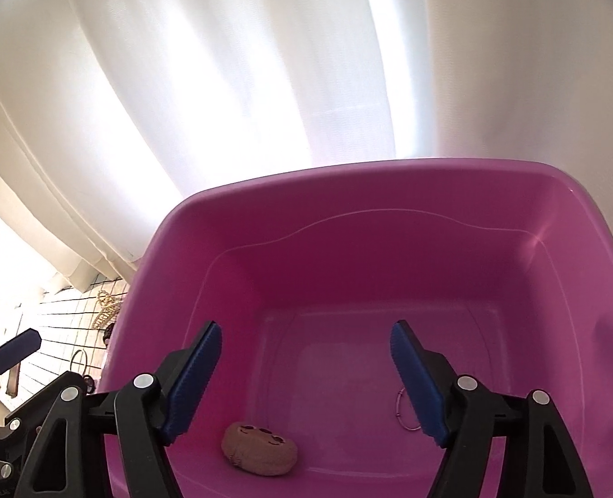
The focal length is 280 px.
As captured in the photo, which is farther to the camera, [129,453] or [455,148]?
[455,148]

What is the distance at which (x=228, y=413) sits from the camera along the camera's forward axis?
24.4 cm

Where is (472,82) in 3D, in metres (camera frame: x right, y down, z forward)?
(0.116, -0.119, 0.143)

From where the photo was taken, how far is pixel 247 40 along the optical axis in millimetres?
183

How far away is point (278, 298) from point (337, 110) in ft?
0.704

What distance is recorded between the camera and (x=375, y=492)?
7.21 inches

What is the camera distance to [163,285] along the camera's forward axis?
20.1 cm

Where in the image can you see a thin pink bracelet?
(401, 408)

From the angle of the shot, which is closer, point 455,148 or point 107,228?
point 455,148

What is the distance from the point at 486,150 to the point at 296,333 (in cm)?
27.6

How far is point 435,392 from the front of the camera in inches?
2.67

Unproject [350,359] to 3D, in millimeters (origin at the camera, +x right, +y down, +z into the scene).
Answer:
(48, 120, 285)

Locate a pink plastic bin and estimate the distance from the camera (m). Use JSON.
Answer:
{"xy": [350, 178], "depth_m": 0.192}

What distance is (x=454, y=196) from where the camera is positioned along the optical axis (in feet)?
0.603

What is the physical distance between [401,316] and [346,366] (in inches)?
3.28

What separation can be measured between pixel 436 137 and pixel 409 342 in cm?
18.0

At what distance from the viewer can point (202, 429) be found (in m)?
0.204

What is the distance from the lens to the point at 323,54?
167 mm

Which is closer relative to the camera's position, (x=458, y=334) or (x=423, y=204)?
(x=423, y=204)
